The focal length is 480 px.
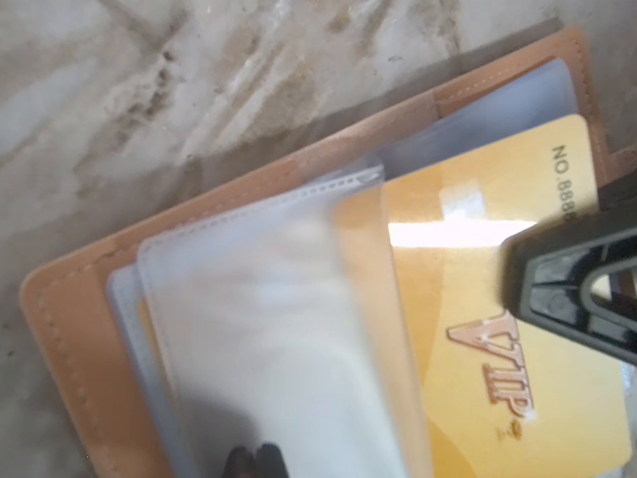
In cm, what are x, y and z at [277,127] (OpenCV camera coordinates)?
(-1.0, -2.4, 10.7)

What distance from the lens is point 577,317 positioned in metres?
0.11

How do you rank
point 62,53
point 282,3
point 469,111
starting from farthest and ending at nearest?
point 469,111 > point 282,3 > point 62,53

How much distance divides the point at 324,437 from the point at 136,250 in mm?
53

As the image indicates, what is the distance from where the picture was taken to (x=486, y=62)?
138 millimetres

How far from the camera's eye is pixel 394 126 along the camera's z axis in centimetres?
12.2

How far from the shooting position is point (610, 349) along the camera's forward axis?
0.375ft

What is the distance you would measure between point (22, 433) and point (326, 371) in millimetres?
59

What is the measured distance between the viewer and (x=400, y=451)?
0.12 meters

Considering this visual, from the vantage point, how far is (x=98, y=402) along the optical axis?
89 mm

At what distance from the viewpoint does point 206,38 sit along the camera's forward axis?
9.7 cm

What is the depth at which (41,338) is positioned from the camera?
0.276ft

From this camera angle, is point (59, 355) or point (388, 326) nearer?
point (59, 355)

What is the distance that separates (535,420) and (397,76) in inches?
3.17

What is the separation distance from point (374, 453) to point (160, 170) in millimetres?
73

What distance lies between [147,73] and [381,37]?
0.06 meters

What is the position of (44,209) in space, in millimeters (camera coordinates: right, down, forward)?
(-51, -5, 84)

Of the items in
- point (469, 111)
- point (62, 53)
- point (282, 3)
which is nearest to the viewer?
point (62, 53)

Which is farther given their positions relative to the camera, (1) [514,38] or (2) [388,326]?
(1) [514,38]

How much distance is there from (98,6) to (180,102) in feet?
0.08

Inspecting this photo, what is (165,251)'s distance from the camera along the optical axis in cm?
9.0

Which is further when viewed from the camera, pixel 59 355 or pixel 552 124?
pixel 552 124

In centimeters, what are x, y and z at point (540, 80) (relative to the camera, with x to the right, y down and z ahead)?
(5.9, -4.1, 14.0)
